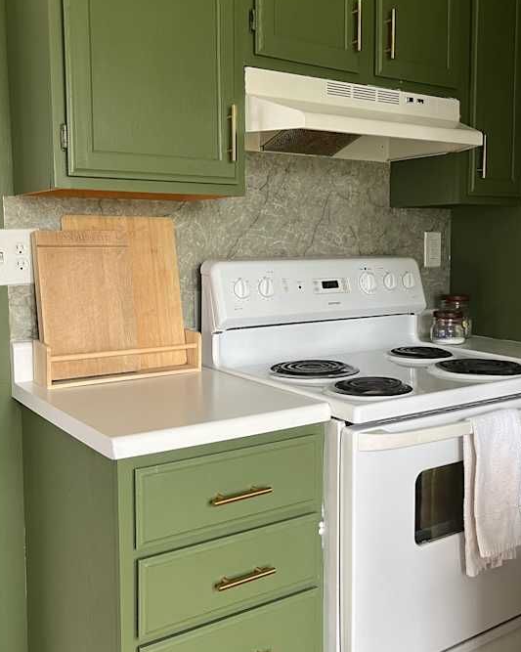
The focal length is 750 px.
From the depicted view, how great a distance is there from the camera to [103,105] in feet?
5.57

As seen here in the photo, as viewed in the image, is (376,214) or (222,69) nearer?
(222,69)

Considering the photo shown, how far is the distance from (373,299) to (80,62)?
1.20 m

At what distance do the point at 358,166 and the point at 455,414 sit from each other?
1058mm

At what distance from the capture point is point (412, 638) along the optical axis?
179 cm

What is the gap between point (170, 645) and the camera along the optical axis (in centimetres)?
153

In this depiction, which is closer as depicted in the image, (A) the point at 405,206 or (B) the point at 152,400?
(B) the point at 152,400

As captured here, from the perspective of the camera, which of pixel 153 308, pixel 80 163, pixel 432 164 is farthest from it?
pixel 432 164

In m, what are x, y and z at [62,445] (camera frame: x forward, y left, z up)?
(1.72, 0.45, -0.27)

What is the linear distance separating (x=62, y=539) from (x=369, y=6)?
5.34 ft

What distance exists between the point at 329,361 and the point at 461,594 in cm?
72

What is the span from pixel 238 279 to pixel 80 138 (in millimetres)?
663

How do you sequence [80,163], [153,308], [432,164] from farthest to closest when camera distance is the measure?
1. [432,164]
2. [153,308]
3. [80,163]

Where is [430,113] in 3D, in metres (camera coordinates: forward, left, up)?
(2.23, -0.52, 0.64)

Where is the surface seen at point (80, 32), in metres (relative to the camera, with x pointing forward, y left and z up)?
(1.65, 0.40, 0.65)

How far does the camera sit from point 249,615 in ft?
5.32

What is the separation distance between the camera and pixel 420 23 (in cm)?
219

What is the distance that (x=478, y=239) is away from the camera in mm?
2713

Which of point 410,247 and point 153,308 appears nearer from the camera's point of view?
point 153,308

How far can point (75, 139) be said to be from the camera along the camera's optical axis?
167 centimetres

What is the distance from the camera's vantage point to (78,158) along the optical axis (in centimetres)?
168

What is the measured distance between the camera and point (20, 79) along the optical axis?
1.81m

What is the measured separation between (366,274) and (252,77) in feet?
2.60
